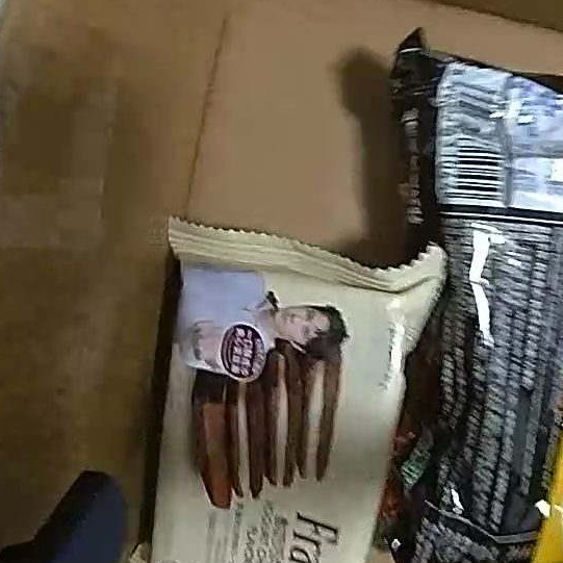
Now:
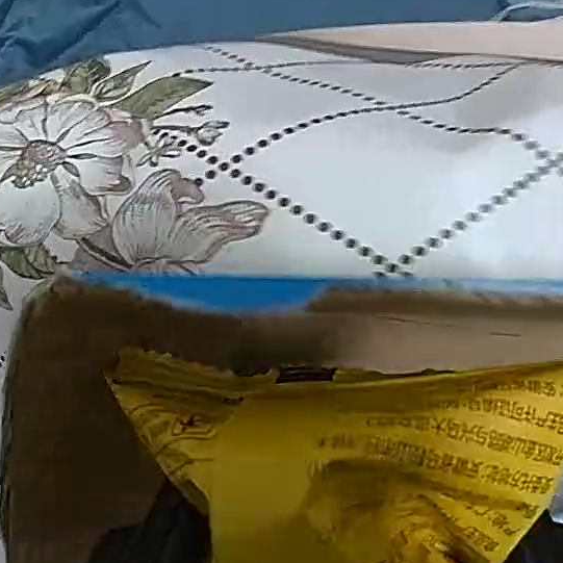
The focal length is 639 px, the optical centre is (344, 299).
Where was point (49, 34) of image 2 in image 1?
out of view
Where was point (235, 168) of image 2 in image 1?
out of view
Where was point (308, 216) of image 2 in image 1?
out of view
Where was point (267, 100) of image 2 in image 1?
out of view
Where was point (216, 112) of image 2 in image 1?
out of view
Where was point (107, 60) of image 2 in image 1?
out of view
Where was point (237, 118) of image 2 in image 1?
out of view
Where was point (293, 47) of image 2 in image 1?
out of view
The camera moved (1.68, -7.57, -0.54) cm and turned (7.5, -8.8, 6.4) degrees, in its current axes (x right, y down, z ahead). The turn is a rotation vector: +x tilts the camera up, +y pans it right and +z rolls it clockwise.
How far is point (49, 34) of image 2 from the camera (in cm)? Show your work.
Match in image 1: out of view, so can't triangulate
Depth ≈ 62.7 cm
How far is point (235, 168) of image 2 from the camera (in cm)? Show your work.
Match in image 1: out of view, so can't triangulate
Depth ≈ 20.7 cm
